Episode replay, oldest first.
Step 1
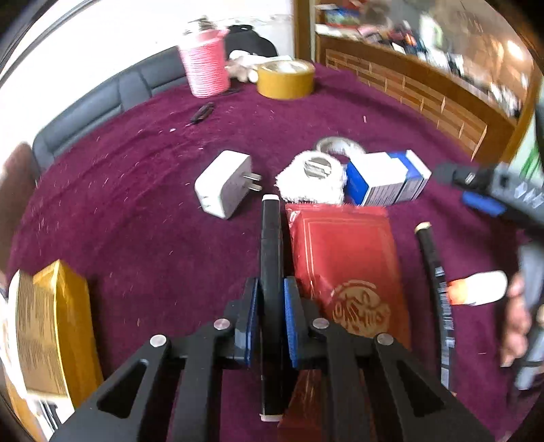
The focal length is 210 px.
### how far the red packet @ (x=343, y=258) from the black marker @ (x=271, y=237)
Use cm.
About 4.9 centimeters.

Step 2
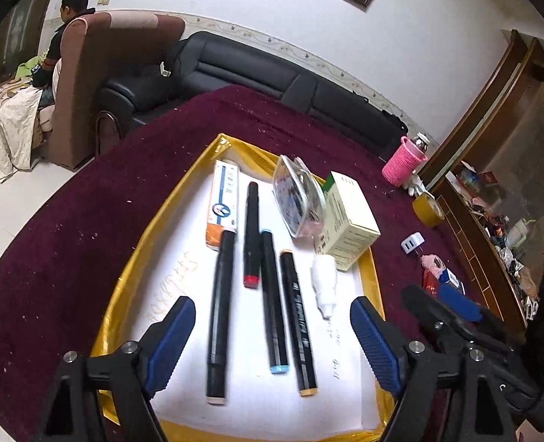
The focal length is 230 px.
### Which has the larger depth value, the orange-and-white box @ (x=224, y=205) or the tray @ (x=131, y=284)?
The orange-and-white box.

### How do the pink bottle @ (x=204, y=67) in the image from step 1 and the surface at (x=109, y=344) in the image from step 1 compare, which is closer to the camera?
The surface at (x=109, y=344) in the image from step 1.

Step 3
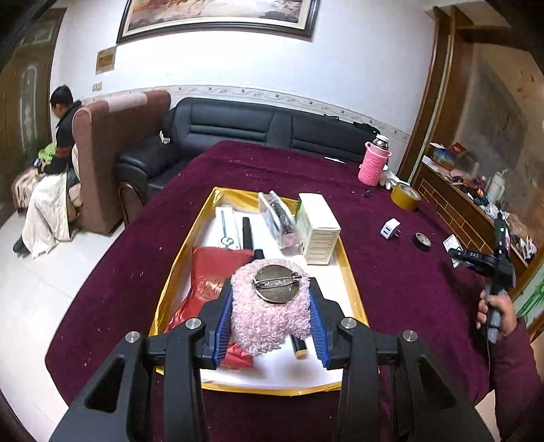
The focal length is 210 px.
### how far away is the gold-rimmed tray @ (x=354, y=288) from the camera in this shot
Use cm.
About 24.6 centimeters.

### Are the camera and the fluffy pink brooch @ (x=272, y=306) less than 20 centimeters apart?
Yes.

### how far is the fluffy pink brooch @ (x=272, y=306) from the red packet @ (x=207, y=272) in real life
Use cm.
About 14.6 centimeters.

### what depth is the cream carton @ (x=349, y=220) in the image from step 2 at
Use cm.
About 22.3 centimeters.

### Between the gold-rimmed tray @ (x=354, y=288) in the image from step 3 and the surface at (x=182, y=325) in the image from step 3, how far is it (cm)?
About 22.7 centimeters.

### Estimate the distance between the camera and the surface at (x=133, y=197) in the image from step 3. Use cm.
About 115.2 centimeters.

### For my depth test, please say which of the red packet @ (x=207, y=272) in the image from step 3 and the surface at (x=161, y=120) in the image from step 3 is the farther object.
The surface at (x=161, y=120) in the image from step 3.

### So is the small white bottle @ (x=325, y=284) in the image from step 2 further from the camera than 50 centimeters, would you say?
No.

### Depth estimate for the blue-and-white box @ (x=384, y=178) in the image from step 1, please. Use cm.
About 14.9 centimeters.

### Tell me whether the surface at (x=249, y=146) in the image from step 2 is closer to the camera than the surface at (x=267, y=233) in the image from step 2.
No.

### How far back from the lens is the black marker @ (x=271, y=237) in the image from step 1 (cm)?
About 13.3 centimeters.

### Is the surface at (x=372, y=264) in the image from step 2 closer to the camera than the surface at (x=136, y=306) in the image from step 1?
No.

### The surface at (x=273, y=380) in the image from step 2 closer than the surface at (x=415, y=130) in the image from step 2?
Yes.

